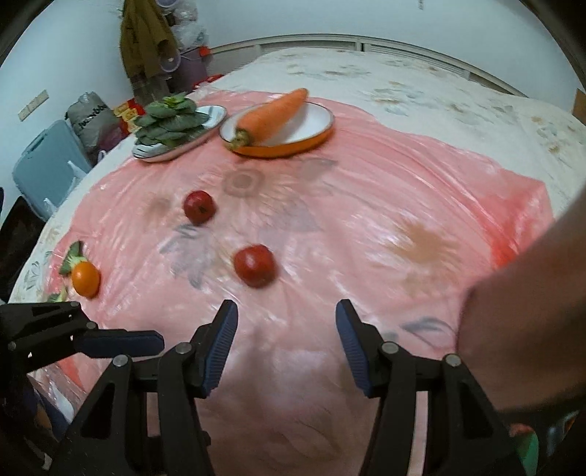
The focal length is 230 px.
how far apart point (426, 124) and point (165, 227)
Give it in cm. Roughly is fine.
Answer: Just about 43 cm.
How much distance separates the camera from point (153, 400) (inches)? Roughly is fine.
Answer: Somewhere near 5 in.
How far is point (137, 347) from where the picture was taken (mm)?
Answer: Roughly 102 mm.
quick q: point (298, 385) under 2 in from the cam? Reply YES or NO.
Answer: NO.
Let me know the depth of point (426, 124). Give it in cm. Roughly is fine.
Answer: Close to 30 cm.
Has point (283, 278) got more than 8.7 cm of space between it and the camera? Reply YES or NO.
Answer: YES.
